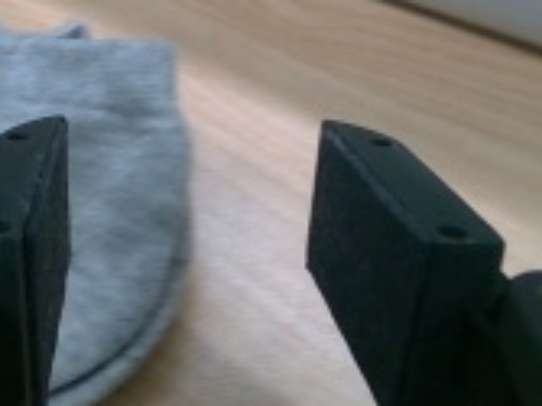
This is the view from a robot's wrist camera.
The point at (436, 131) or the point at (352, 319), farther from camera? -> the point at (436, 131)
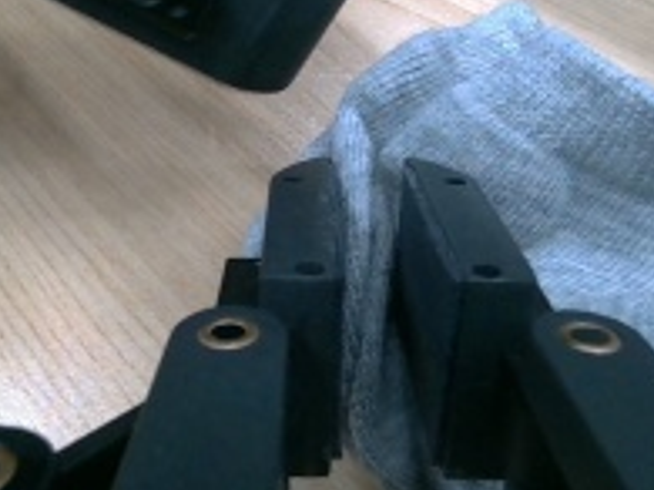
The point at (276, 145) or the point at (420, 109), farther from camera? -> the point at (276, 145)
